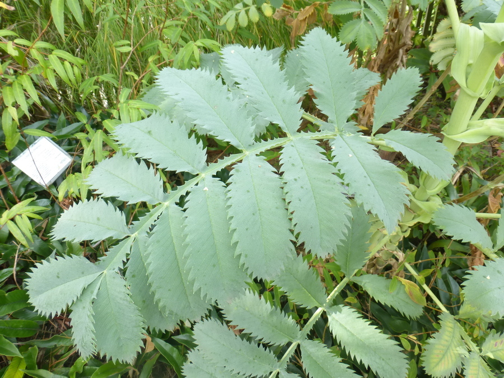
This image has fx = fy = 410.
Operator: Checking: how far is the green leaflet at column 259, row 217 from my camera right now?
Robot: Its depth is about 32.7 cm.
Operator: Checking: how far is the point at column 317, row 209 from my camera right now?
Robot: Its depth is about 33.2 cm.
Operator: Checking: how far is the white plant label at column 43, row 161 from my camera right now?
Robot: Its depth is about 66.8 cm.
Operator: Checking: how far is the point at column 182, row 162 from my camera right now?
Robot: Its depth is about 36.4 cm.
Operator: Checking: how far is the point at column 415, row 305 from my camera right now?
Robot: Its depth is about 48.0 cm.
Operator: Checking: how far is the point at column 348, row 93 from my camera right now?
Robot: Its depth is about 38.5 cm.
